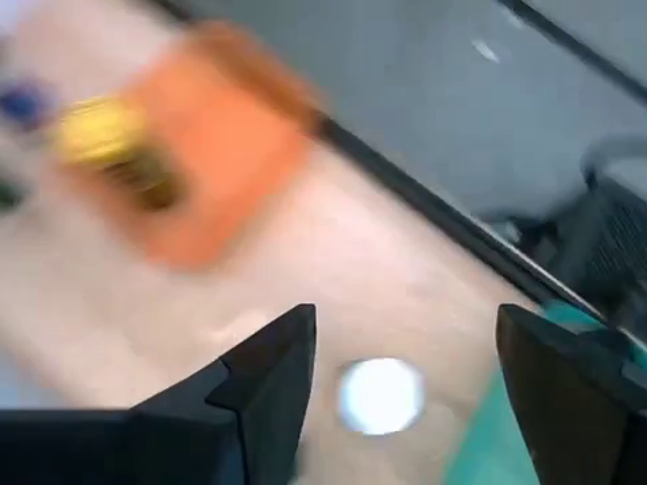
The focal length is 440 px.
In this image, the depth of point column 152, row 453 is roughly 4.2 cm.
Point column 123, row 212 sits 40.7 cm from the camera.
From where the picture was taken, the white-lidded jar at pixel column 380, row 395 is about 26.3 cm away.
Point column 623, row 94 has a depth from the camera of 120.1 cm.
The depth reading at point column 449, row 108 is 118.2 cm.
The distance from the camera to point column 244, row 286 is 39.0 cm.
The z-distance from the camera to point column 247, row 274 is 39.2 cm.
